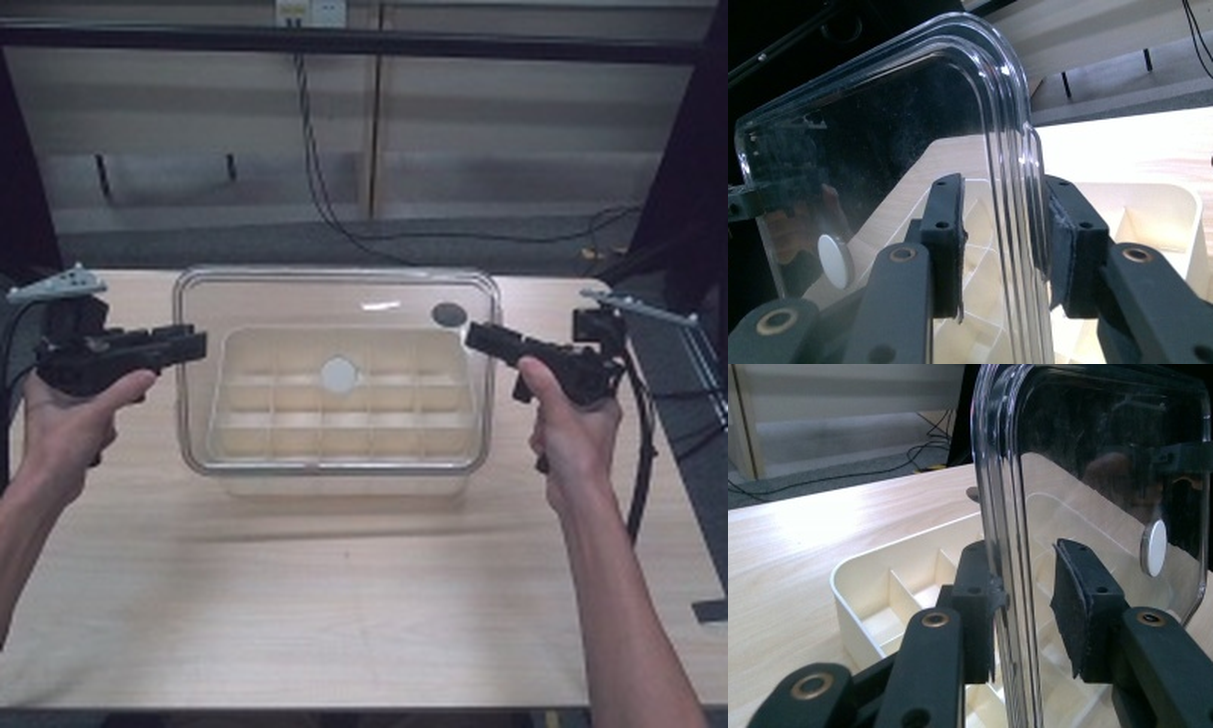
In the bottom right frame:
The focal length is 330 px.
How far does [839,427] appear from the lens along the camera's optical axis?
1834 millimetres

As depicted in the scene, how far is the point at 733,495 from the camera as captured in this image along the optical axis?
4.255 feet

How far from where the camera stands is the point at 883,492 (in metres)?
0.477

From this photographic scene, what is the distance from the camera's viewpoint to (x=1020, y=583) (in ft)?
0.295

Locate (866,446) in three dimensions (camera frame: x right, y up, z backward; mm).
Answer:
(-557, 537, -1815)

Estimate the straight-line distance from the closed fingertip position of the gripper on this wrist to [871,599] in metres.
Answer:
0.228

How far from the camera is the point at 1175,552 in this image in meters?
0.272

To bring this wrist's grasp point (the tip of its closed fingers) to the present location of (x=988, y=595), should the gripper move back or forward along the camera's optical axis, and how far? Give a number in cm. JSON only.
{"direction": "back", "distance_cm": 3.2}

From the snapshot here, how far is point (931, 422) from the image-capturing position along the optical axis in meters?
2.083

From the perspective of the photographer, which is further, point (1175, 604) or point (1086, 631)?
point (1175, 604)

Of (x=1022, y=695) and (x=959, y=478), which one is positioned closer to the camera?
(x=1022, y=695)

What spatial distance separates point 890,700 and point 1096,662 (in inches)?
1.95

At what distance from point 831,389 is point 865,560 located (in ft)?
4.545

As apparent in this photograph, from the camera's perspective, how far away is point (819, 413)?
4.685 ft

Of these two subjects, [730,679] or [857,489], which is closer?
[730,679]

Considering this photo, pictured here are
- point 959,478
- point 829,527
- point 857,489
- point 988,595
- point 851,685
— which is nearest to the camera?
point 851,685

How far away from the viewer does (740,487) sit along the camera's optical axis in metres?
1.347

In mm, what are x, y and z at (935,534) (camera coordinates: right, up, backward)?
(-34, 11, -321)

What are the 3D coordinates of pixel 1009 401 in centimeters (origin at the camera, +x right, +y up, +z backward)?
(1.0, 3.8, -8.5)

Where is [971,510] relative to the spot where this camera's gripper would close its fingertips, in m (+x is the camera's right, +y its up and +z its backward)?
(-0.016, 0.061, -0.384)

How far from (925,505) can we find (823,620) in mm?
222

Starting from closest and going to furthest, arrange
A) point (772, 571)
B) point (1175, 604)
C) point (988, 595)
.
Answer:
point (988, 595), point (1175, 604), point (772, 571)

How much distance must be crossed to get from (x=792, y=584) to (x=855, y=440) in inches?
65.65

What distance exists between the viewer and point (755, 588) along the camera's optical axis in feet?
1.042

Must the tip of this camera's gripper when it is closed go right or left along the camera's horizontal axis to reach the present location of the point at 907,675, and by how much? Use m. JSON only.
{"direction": "left", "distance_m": 0.028}

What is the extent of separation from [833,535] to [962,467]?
27.0 cm

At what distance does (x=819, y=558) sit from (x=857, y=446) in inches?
62.52
